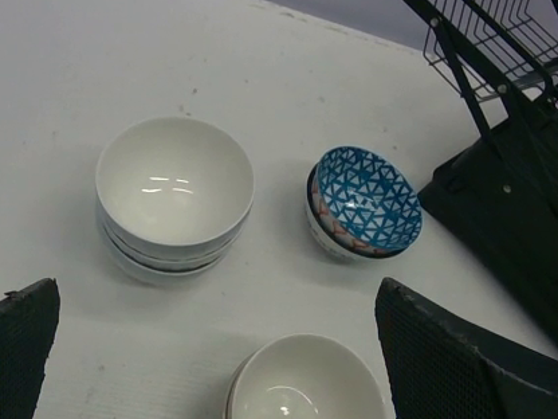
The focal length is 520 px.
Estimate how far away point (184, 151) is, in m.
0.419
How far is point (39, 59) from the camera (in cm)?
54.3
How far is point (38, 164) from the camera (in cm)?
48.4
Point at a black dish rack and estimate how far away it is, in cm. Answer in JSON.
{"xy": [549, 199], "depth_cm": 50.2}
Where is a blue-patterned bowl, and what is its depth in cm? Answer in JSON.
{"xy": [368, 206], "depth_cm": 54.6}
